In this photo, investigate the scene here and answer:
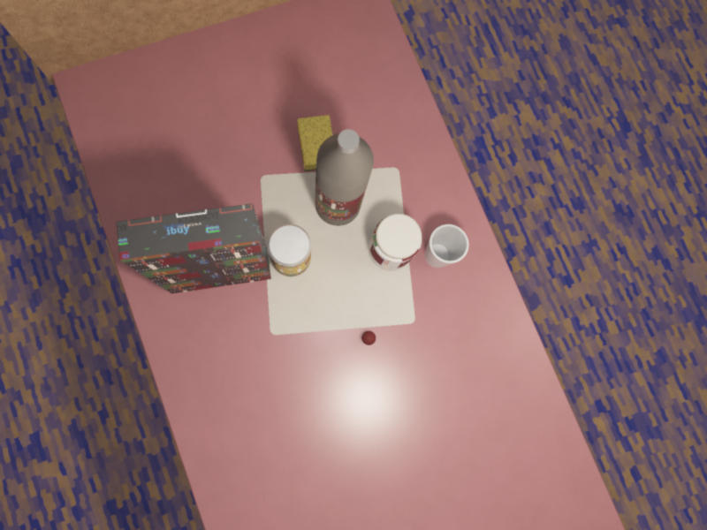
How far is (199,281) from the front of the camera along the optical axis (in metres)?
1.019

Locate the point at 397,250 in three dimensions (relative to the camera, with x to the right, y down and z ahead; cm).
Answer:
(7.4, -2.5, 102.4)

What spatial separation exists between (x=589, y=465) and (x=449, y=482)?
0.261 metres

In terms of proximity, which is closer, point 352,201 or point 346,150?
point 346,150

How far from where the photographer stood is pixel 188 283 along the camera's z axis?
1.027m

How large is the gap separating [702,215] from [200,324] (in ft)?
6.196

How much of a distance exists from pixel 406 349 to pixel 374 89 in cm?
51.6

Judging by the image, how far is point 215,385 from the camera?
1.069 meters

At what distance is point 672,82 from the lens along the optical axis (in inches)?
88.77

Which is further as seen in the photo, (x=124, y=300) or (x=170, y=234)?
(x=124, y=300)

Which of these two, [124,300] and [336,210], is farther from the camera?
[124,300]

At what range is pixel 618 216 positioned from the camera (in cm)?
213.6

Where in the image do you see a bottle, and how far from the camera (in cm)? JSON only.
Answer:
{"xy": [342, 177], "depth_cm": 89.7}

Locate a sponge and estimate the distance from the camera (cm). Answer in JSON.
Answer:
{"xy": [313, 138], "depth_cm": 113.5}

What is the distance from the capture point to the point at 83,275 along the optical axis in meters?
1.957

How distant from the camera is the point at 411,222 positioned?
103.5 centimetres

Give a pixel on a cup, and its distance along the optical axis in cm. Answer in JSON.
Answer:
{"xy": [446, 246], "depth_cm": 113.5}

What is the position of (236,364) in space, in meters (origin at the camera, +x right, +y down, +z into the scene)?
(-0.210, 0.178, 1.078)

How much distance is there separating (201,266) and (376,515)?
52.9 cm

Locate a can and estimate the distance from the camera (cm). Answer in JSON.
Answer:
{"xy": [290, 250], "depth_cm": 101.3}

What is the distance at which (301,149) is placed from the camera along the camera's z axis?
1138 millimetres
